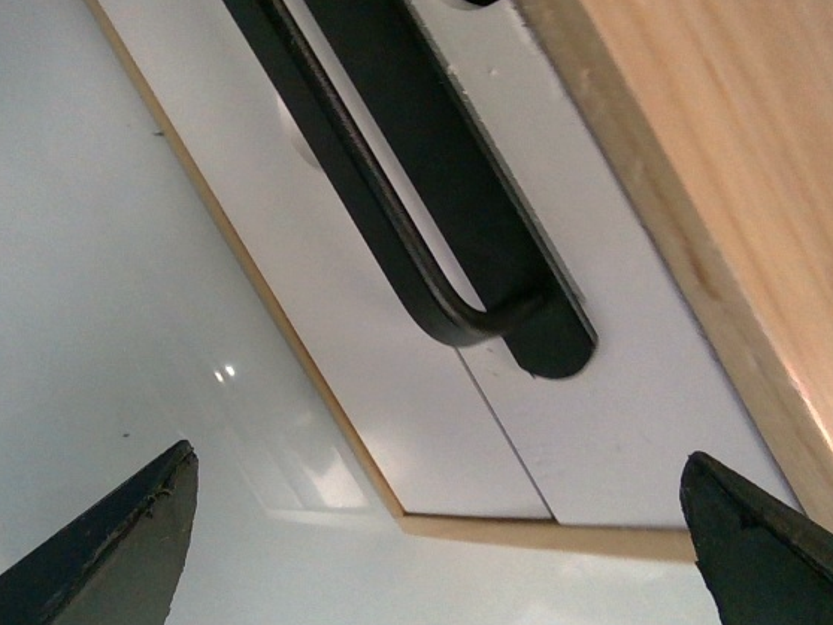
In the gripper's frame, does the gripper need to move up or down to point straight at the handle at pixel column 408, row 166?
Up
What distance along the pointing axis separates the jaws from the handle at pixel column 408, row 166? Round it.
7cm
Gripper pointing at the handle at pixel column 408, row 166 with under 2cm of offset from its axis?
No
